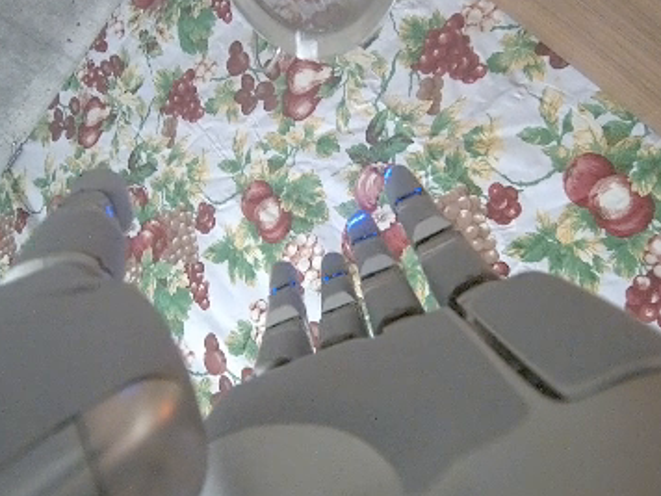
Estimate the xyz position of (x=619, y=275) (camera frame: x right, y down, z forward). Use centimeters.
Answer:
(31.0, 2.7, 45.3)

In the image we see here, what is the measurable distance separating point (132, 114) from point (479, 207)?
59.1cm

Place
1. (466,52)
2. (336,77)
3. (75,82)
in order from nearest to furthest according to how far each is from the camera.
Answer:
(466,52) < (336,77) < (75,82)

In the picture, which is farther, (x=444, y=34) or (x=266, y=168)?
(x=266, y=168)

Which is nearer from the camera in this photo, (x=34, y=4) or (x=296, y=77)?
(x=296, y=77)

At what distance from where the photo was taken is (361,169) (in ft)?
1.839

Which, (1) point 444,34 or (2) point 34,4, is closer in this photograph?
(1) point 444,34

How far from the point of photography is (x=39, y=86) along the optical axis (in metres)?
0.785

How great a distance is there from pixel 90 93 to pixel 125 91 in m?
0.088

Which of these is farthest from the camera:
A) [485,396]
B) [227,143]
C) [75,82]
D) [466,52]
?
[75,82]

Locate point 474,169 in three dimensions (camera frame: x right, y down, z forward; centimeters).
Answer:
(17.6, -8.9, 51.2)

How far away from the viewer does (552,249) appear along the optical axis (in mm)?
477

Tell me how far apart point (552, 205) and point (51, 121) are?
87.0 centimetres

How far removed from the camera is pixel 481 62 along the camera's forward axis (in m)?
0.525

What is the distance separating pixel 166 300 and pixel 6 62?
50.2 centimetres

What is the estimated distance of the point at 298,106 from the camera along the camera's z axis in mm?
602

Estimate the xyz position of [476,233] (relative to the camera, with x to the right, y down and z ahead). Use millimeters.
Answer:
(175, -17, 505)

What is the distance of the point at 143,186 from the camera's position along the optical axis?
0.689 metres

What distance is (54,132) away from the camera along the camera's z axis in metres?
0.780

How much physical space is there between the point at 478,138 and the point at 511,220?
101 millimetres

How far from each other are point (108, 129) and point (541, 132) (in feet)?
2.273

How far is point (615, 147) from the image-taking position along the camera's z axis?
0.468m

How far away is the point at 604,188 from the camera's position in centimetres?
46.6
